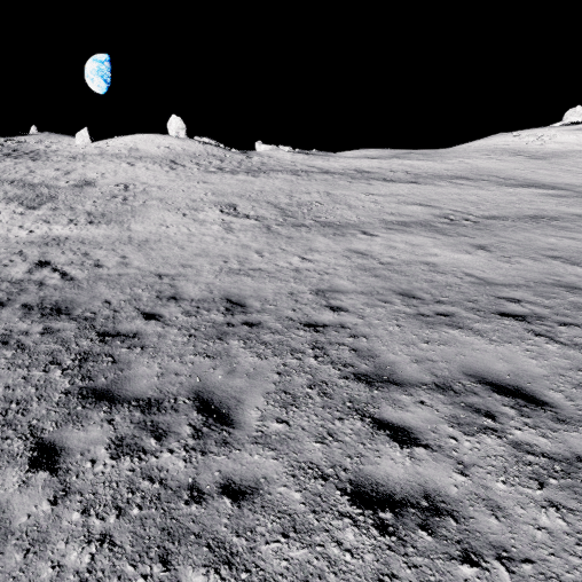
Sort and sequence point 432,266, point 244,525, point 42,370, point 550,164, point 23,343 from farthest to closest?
point 550,164 > point 432,266 > point 23,343 > point 42,370 > point 244,525

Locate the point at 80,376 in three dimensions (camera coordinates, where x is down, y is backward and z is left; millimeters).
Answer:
(1336, -5812, 3327)

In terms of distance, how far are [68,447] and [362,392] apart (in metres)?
3.78

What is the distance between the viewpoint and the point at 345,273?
1092 centimetres

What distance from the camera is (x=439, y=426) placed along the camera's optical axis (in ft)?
15.1

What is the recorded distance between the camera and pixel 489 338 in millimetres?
6780

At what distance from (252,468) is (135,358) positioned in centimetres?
334

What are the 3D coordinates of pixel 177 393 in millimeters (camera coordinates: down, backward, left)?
(1471, -5351, 1652)

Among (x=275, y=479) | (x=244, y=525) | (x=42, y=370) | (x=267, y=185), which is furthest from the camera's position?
(x=267, y=185)

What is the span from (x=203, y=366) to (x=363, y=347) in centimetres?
279

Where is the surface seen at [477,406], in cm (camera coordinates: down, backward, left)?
(151, -496, -246)

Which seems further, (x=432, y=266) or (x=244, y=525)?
(x=432, y=266)

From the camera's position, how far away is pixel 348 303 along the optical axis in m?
8.67

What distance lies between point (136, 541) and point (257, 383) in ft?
8.43

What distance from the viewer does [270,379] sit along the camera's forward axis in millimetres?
5645

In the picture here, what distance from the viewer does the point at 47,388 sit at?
5487 mm

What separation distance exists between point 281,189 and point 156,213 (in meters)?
9.09

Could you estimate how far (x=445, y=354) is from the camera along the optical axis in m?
6.28

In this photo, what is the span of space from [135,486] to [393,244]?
12.0 metres

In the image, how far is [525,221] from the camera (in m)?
17.0

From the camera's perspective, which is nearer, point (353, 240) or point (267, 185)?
point (353, 240)

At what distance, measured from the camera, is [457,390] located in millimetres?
5314

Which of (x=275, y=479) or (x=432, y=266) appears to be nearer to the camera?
(x=275, y=479)
